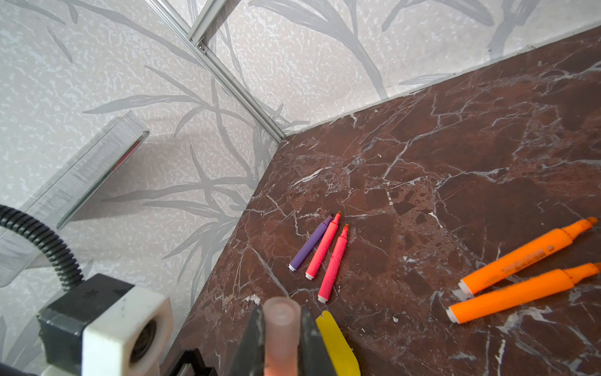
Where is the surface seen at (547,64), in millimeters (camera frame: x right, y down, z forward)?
(343, -163, 365)

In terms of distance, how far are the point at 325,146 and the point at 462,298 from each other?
41.6 cm

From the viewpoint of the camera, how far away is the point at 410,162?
1.357 ft

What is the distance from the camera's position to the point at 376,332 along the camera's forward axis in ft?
0.984

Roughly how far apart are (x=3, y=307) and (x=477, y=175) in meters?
0.836

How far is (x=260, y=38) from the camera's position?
595 mm

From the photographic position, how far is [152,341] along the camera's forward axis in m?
0.115

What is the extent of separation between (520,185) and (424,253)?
0.126 meters

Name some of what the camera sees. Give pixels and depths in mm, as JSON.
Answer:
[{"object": "purple pen", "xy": [310, 241], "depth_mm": 438}, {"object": "cap", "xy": [280, 334], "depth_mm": 85}]

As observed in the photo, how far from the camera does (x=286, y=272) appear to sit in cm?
45.0

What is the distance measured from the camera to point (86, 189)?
16.57 inches

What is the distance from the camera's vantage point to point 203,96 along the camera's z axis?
69.2 centimetres

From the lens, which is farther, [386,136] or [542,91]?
[386,136]

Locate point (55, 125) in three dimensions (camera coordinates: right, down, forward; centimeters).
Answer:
(-53.4, -12.7, 46.1)

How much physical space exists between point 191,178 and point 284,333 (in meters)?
0.657

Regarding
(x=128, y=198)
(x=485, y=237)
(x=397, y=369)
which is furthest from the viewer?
(x=128, y=198)

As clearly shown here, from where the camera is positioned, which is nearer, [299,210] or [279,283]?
[279,283]

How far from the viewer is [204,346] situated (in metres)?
0.474
